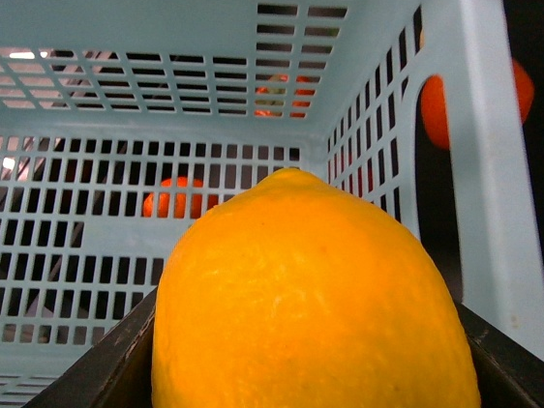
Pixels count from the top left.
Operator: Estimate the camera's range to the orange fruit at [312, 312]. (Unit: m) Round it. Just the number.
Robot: 0.06
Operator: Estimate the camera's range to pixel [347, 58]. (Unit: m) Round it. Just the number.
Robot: 0.26
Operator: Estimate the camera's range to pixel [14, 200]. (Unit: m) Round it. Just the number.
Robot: 0.32
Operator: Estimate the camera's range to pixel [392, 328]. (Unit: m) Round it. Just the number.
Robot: 0.06
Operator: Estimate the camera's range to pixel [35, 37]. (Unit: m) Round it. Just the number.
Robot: 0.24
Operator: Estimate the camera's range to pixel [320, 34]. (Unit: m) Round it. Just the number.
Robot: 0.25
